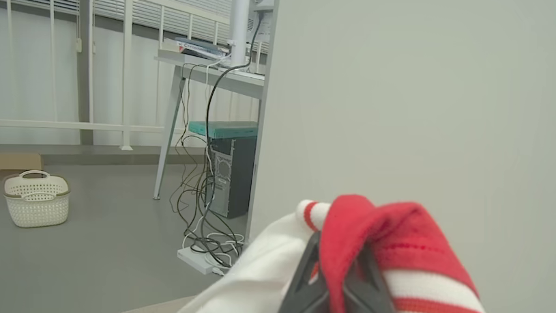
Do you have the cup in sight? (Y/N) N
Point to a pale wall. (475, 73)
